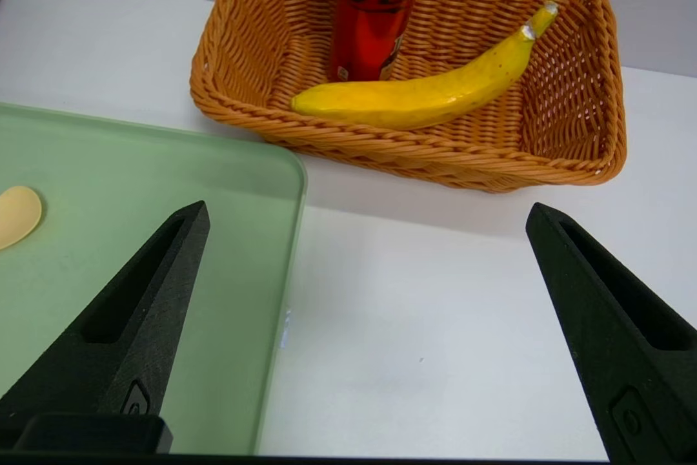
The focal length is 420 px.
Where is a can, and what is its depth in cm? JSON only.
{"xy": [370, 20], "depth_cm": 29.5}
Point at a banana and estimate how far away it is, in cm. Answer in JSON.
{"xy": [411, 104], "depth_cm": 33.3}
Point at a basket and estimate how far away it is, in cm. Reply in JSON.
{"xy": [543, 137], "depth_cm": 34.3}
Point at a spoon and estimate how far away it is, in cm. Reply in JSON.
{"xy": [9, 220], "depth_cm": 31.0}
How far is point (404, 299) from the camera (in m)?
0.318
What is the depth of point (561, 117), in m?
0.328
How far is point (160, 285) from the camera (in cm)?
8.6
